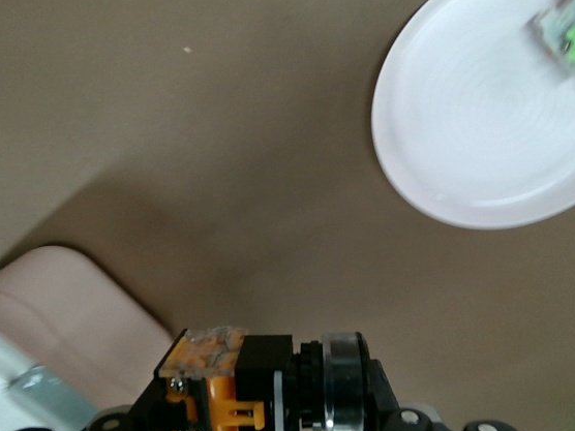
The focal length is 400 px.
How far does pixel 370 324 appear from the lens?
0.41 metres

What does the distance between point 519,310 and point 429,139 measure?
19.6 centimetres

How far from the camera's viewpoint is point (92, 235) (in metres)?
0.41

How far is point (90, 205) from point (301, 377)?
33.9 cm

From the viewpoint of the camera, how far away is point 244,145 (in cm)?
33.5

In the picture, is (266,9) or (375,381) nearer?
(375,381)

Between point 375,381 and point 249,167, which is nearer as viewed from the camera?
point 375,381

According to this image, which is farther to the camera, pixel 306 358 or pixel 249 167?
pixel 249 167

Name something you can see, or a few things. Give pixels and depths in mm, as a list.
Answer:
- orange switch [220,407]: 115 mm

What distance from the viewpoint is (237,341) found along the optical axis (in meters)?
0.14

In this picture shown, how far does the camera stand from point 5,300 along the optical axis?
31.9 centimetres

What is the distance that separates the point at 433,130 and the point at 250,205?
0.17m

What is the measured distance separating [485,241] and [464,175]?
69 mm

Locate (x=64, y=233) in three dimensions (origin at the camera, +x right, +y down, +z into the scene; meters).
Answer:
(-0.228, 0.018, 0.413)

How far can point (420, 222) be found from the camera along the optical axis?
0.34 metres

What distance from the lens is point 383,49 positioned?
0.927 ft

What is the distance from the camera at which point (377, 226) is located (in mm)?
350

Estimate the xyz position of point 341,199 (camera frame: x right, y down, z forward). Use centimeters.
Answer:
(4.7, -1.3, 34.4)
